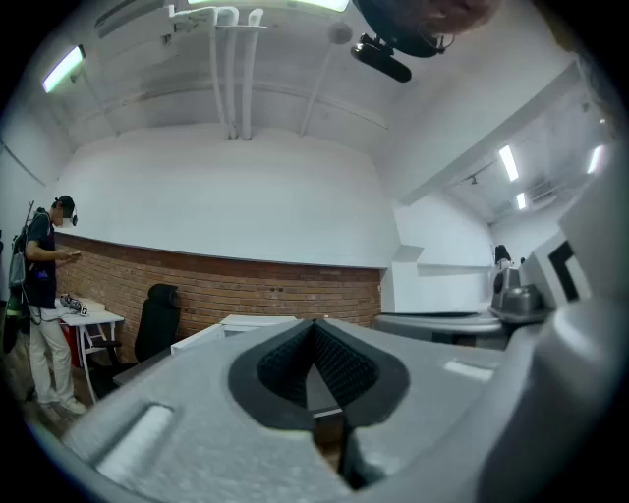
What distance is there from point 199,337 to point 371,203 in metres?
1.911

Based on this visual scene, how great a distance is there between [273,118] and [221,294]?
205.0cm

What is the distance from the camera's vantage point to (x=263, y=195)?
50.99 inches

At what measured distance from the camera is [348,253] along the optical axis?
1.402 meters

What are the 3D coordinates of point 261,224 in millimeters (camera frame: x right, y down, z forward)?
(-449, -202, 1222)

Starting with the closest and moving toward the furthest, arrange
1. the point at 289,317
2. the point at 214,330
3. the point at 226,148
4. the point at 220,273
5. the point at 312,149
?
the point at 214,330 → the point at 289,317 → the point at 220,273 → the point at 226,148 → the point at 312,149

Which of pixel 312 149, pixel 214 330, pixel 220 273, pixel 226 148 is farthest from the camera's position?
pixel 312 149

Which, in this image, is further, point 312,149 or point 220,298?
point 312,149

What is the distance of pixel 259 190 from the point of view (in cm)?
129.8

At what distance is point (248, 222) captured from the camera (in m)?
1.189

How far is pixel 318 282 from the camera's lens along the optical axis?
1.385 m

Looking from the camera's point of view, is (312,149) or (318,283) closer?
(318,283)

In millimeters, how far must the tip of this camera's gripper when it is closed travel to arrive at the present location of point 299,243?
1184

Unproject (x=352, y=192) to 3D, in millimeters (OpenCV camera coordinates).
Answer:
(444, -655, 1640)

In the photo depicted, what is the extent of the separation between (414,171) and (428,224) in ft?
3.170

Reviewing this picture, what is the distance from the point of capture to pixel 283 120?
1.495 metres

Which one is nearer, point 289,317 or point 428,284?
point 289,317

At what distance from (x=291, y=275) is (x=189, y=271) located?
918 mm

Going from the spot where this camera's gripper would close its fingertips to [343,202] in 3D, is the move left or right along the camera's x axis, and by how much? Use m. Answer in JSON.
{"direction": "right", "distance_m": 0.309}

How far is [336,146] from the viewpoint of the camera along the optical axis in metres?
1.810

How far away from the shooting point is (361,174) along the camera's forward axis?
5.867 feet

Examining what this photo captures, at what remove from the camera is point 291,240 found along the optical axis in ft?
4.162

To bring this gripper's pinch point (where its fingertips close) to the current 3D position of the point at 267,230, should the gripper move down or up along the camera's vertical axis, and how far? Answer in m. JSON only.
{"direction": "up", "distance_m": 0.204}

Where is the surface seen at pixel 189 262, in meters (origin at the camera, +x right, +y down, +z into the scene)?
(-1.097, 0.131, 1.070)

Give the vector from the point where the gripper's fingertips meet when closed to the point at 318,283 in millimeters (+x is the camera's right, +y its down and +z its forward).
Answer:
(36, 284, 1271)

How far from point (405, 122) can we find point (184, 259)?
2.858 metres

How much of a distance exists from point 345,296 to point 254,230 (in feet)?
3.479
